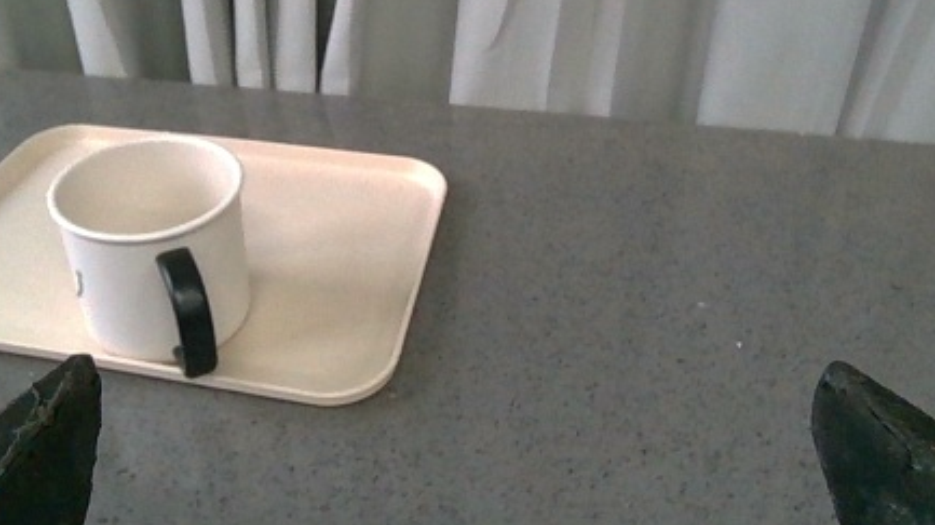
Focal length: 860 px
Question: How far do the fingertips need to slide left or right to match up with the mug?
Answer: left 0.141 meters

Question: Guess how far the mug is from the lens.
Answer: roughly 0.478 meters

